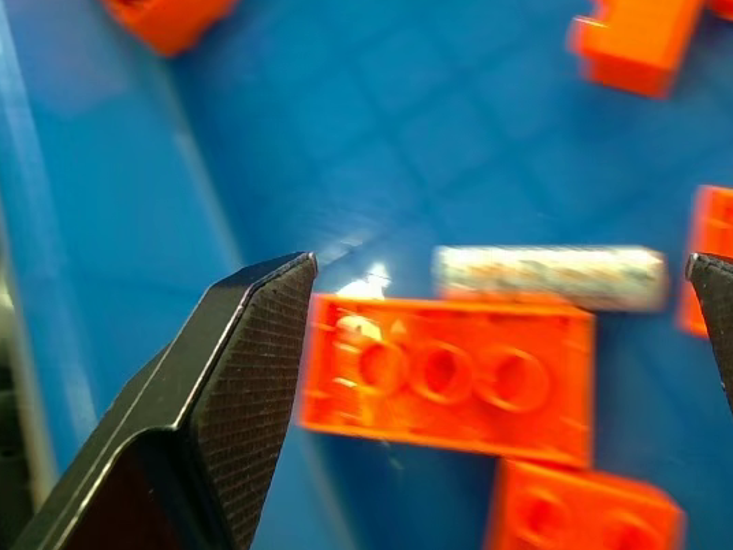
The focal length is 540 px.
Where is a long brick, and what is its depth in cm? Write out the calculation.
Location: (447, 375)
Edge pixels: (442, 446), (462, 299)
Span in the image = √((462 - 442)² + (446 - 299)²) = 148 px
True span ≈ 3.1 cm
Depth = focal length × true span / span in the image = 540 × 3.1 / 148 = 11.3 cm
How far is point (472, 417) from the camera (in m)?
0.12
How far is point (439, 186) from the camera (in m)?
0.15
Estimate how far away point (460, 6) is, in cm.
16.8
